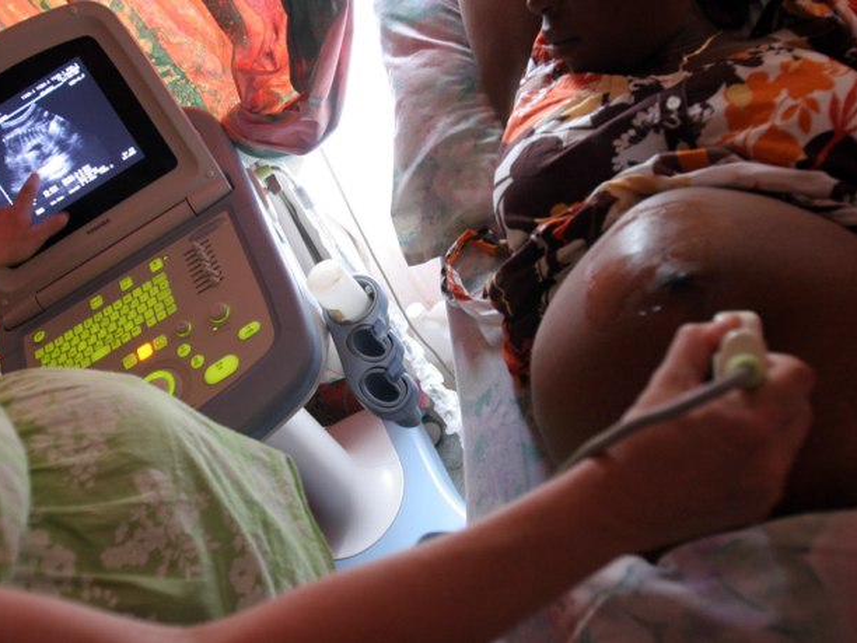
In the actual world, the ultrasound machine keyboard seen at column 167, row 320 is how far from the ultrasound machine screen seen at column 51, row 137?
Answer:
24.8 centimetres
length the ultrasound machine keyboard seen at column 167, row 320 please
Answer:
27.2 centimetres
